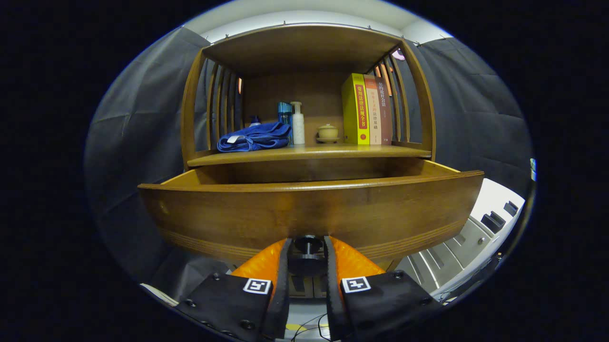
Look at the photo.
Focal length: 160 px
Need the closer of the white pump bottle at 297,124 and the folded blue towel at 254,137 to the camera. The folded blue towel.
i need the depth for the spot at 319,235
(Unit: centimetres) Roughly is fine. 15 centimetres.
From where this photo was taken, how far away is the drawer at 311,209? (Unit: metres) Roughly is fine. 0.14 metres.
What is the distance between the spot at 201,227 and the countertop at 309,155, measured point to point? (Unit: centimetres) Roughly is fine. 23 centimetres.
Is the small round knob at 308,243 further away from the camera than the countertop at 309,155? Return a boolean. False
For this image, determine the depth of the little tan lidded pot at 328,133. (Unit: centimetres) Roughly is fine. 56 centimetres.
